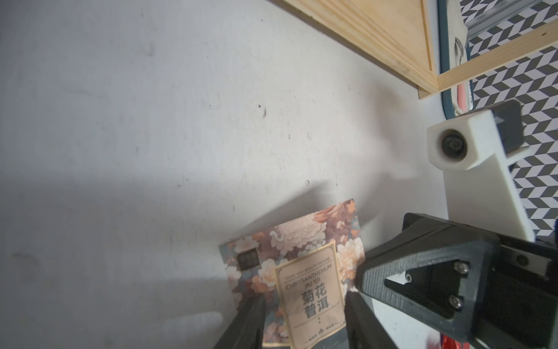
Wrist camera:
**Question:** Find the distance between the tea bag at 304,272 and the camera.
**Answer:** 11.2 cm

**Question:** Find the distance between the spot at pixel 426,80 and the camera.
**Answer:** 22.9 cm

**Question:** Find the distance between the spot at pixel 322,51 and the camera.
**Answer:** 14.5 cm

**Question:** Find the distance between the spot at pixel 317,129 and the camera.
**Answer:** 13.4 cm

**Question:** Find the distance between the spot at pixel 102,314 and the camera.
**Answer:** 6.4 cm

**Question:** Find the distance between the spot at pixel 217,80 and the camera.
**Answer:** 9.3 cm

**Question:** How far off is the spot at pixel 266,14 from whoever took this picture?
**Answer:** 11.5 cm

